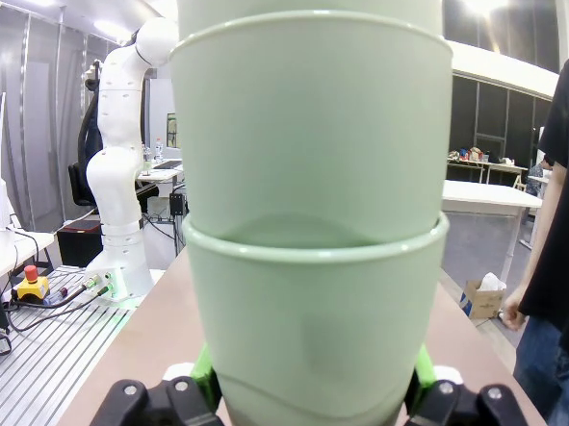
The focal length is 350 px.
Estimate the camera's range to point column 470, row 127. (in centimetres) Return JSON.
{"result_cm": 506.2}
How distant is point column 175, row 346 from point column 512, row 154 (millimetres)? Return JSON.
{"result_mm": 6354}
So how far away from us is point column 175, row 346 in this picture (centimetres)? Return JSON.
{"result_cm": 47.7}
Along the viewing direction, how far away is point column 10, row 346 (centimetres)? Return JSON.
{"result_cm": 55.8}
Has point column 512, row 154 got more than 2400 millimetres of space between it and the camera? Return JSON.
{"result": true}
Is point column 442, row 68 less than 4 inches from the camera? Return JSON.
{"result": true}
